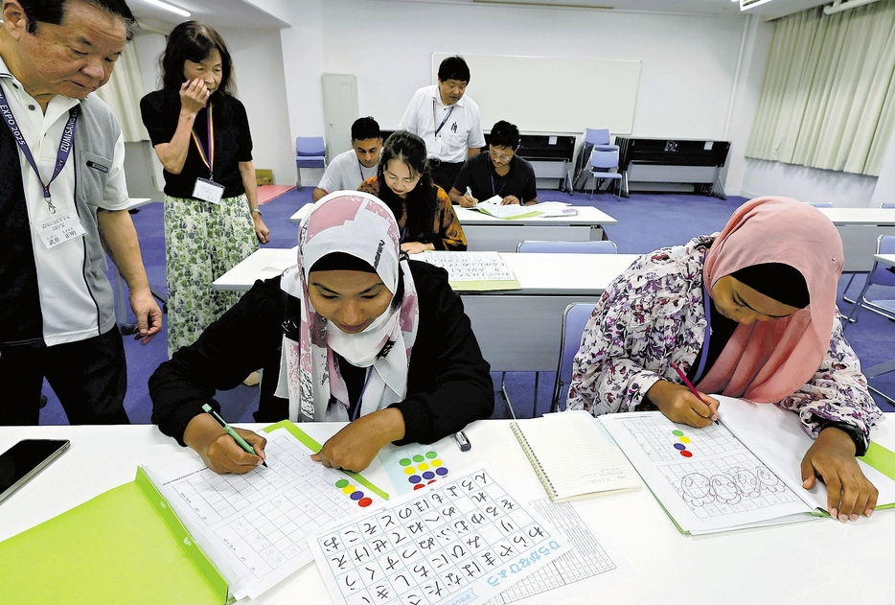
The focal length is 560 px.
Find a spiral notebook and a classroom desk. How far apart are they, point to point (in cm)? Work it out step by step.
Spiral notebook: pixel (574, 456), depth ~ 96.2 cm
Classroom desk: pixel (501, 312), depth ~ 188.3 cm
Difference in the image plane ~ 23.6 cm
Depth difference = 188.3 - 96.2 = 92.1 cm
Total distance = sqrt(difference in the image plane**2 + depth difference**2) = sqrt(23.6**2 + 92.1**2) = 95.1 cm
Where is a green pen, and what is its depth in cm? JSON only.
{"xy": [231, 431], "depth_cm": 92.4}
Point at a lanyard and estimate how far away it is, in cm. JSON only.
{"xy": [211, 146], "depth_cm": 187.8}
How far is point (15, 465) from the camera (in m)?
0.905
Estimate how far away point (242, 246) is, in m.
2.045
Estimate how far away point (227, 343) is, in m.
1.094
